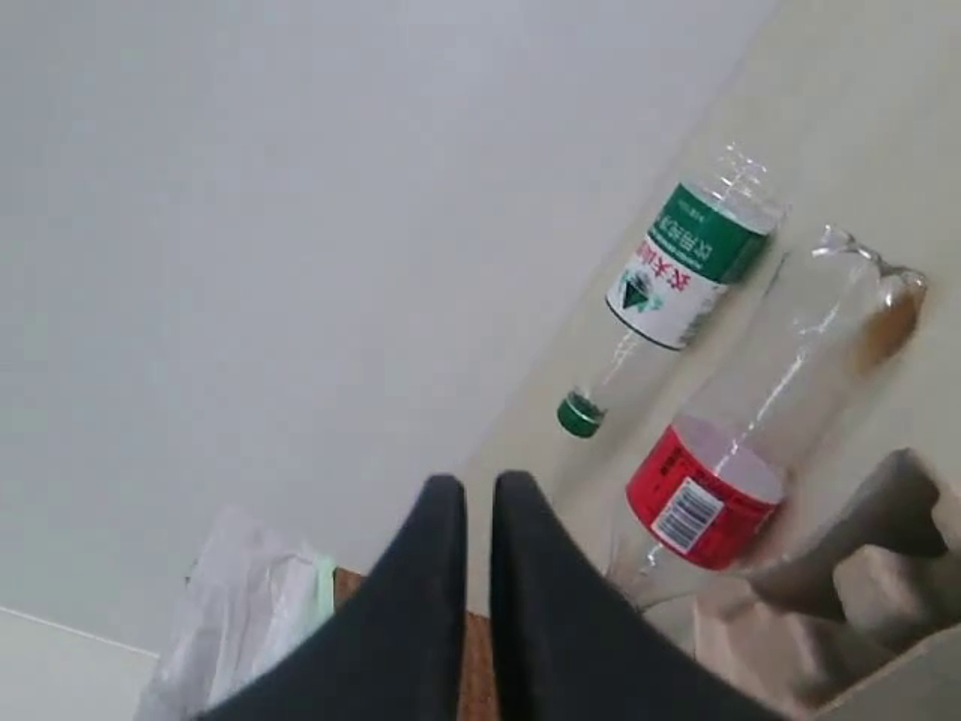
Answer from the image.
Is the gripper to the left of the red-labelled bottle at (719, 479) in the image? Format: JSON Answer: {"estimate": true}
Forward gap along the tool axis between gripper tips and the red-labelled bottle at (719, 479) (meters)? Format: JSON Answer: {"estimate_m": 0.202}
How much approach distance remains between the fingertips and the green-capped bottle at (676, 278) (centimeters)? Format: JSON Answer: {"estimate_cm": 35.1}
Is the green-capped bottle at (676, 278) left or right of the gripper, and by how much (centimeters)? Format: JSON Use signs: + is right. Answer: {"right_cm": 13.1}
